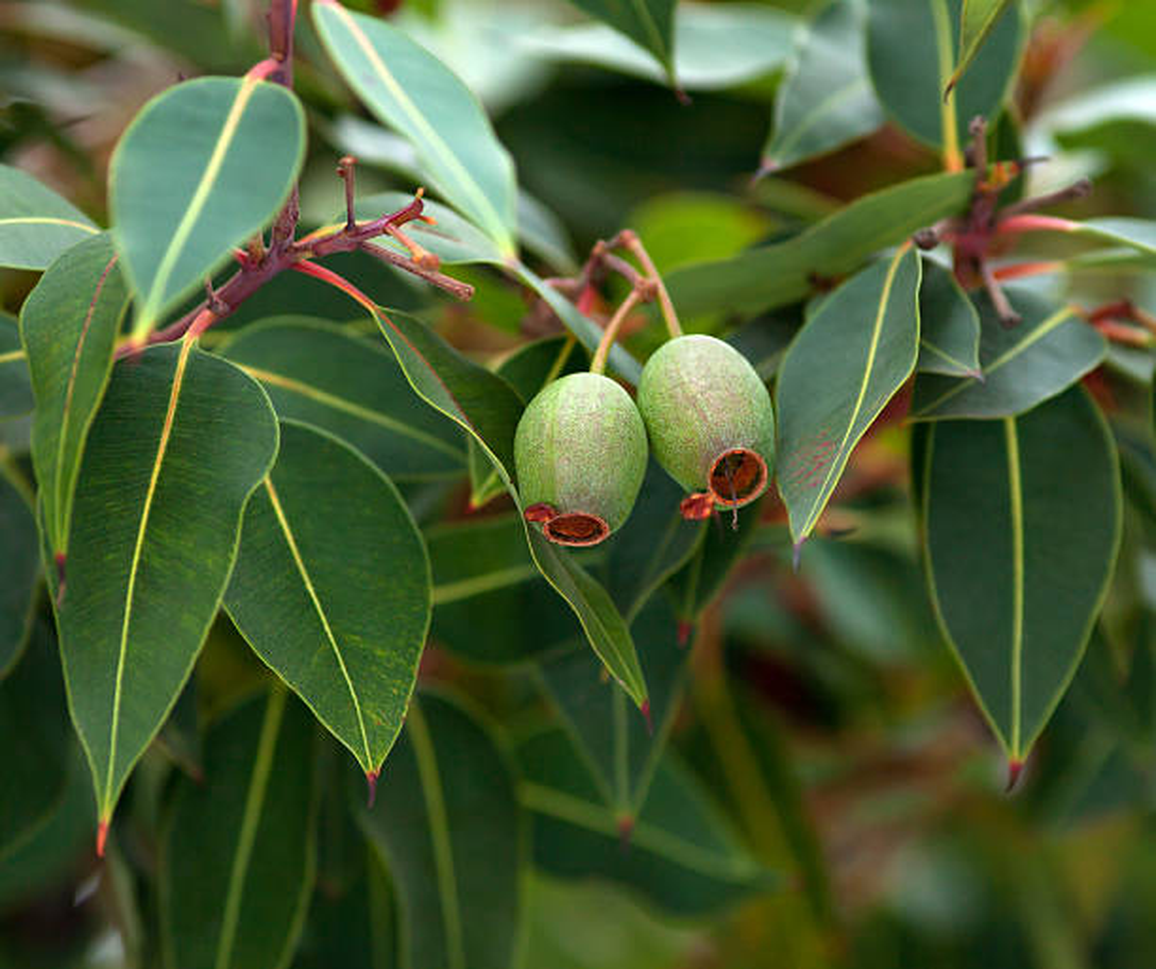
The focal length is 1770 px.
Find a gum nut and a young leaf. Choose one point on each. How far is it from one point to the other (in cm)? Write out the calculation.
Gum nut: at (580, 458), depth ≈ 31.8 cm
Young leaf: at (152, 544), depth ≈ 32.7 cm
Offset in the image plane ≈ 8.1 cm
Depth offset = 32.7 - 31.8 = 0.9 cm
Distance = sqrt(offset in the image plane^2 + depth offset^2) = sqrt(8.1^2 + 0.9^2) = 8.1 cm
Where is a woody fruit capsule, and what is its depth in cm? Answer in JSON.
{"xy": [709, 422], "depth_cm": 32.4}
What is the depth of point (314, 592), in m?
0.348
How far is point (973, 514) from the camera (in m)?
0.392
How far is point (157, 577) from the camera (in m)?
0.324
